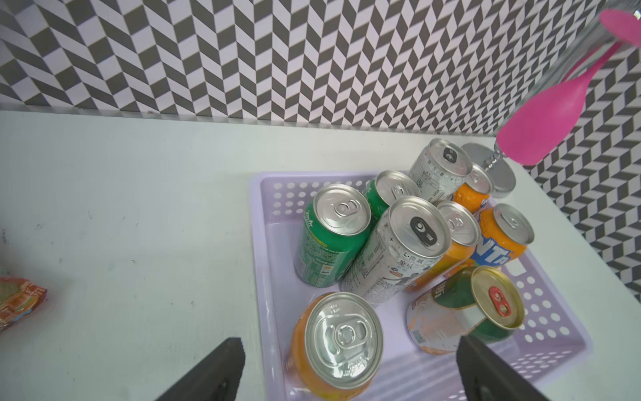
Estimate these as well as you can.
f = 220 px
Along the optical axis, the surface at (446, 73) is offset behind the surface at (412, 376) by 23.1 cm.
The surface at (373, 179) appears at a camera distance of 25.1 cm.
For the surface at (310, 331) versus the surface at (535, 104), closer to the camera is the surface at (310, 331).
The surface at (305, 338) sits 14.9 cm from the camera.
